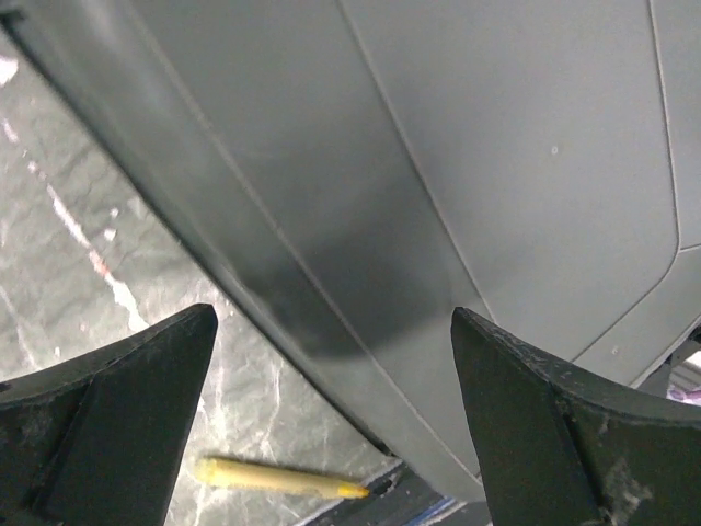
Pixel (674, 153) or pixel (583, 119): which one is farther away from the camera?
Answer: Of pixel (674, 153) and pixel (583, 119), the one with the larger depth is pixel (674, 153).
Pixel (574, 100) or pixel (473, 322): which one is farther away from the camera?
Answer: Of pixel (574, 100) and pixel (473, 322), the one with the larger depth is pixel (574, 100).
Pixel (441, 369) or pixel (615, 147): which one is farther away from the camera?
Answer: Of pixel (441, 369) and pixel (615, 147), the one with the larger depth is pixel (615, 147).
How much distance lies between pixel (615, 147) and pixel (473, 322), point to point? Measure in millimetres. Roughly is fine.
Answer: From pixel (615, 147) to pixel (473, 322) it is 175 millimetres.
Need depth of pixel (139, 308) from the camera. Measure in millimetres. Roughly is fine.
Answer: From the viewpoint of this photo, pixel (139, 308) is 176 millimetres away.
